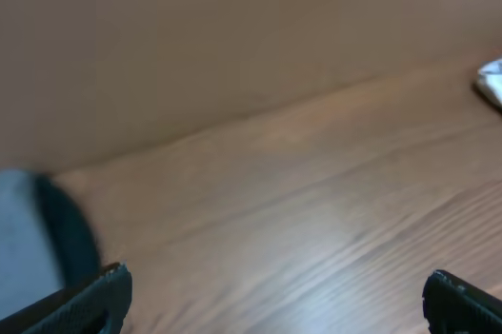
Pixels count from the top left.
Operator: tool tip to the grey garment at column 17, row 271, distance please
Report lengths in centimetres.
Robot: 40.5
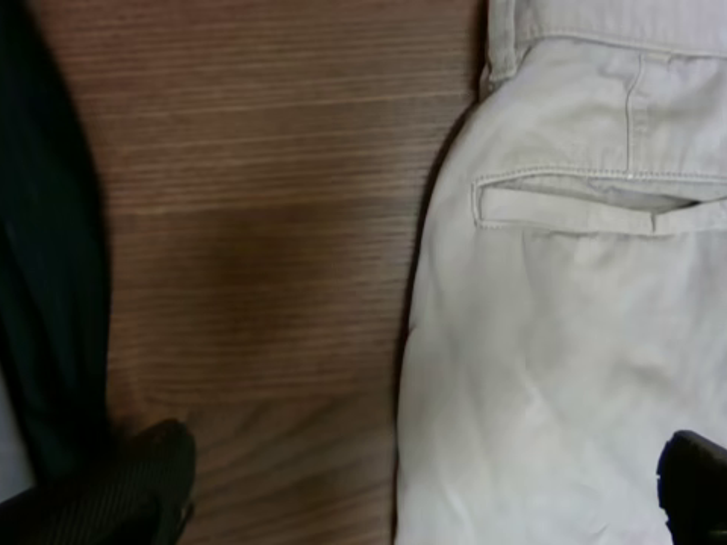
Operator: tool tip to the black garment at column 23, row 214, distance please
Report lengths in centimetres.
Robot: 18.9
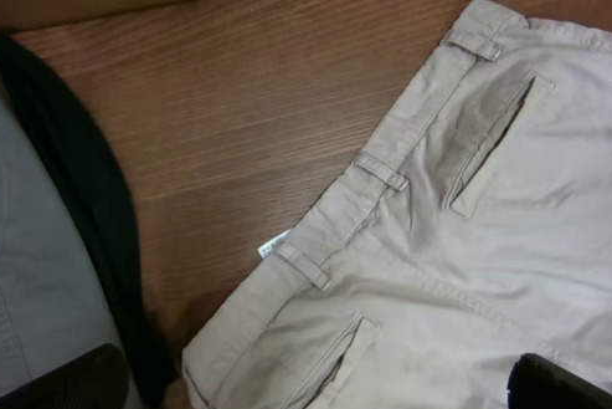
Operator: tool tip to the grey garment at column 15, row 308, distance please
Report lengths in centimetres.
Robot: 30.0
